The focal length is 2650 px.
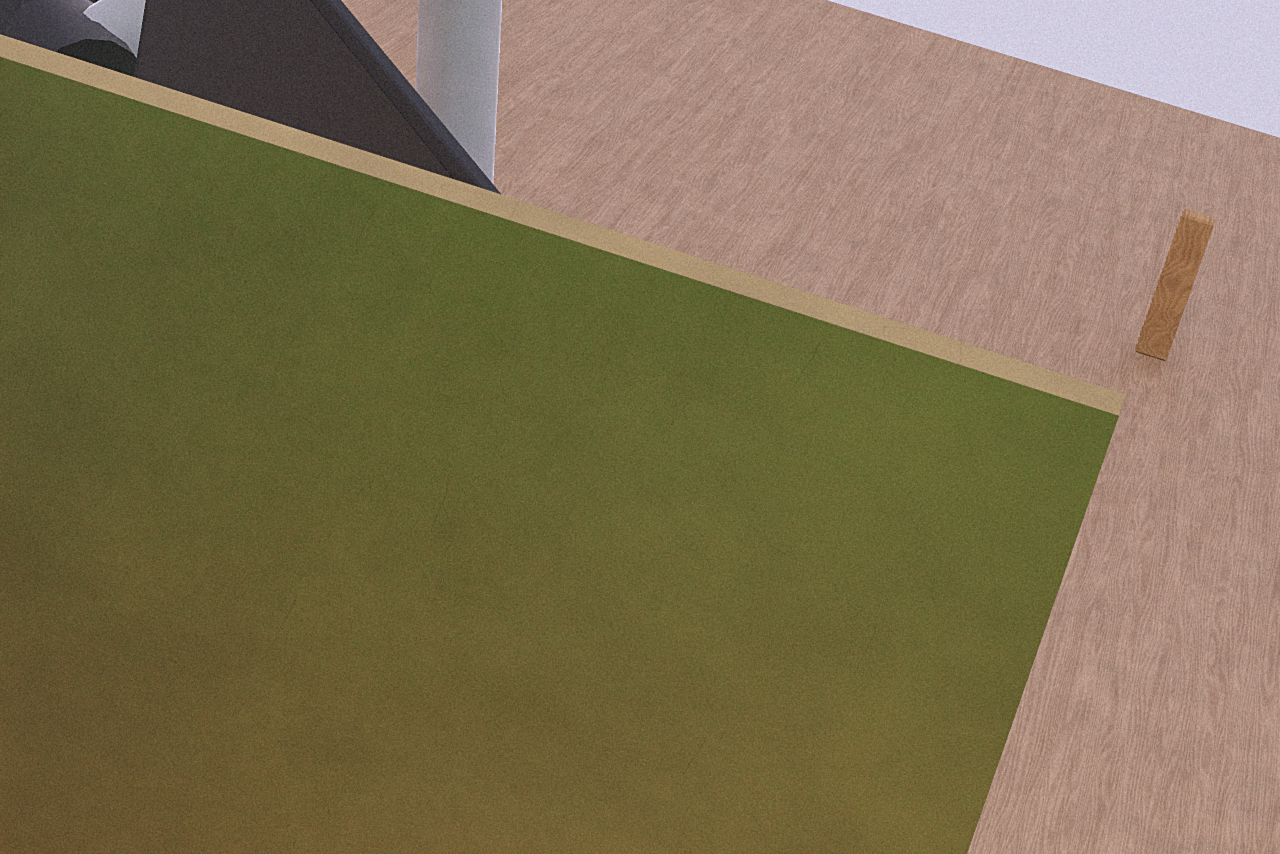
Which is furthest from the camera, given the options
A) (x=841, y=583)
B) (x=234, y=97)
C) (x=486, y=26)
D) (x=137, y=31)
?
(x=486, y=26)

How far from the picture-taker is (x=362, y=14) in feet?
17.23

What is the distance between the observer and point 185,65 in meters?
1.47

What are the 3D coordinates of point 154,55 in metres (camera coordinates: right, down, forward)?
(-0.280, -0.215, 1.529)

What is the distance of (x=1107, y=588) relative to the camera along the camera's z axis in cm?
374.4

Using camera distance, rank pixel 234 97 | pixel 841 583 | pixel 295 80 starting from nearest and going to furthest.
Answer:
pixel 841 583, pixel 295 80, pixel 234 97

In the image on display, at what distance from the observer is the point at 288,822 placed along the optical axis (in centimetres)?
100.9

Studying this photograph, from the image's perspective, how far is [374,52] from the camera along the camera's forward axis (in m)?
1.21

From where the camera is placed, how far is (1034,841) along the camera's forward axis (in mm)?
3107

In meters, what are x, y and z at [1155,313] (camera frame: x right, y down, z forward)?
(0.886, -0.195, 4.548)

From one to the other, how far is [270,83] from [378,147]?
163 millimetres

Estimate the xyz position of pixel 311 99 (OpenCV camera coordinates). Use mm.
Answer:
(-159, -159, 1283)

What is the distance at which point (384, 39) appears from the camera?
5147 millimetres

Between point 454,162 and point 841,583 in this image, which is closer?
point 841,583

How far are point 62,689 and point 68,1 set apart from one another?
84.9 cm

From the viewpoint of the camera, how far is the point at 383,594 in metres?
0.96

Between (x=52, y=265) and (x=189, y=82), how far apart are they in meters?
0.54

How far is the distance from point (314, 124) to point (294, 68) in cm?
4.4

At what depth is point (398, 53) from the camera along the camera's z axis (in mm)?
5092

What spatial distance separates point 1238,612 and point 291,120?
8.859 ft

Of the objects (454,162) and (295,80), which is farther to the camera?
(295,80)

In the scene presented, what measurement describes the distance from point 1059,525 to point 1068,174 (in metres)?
4.59
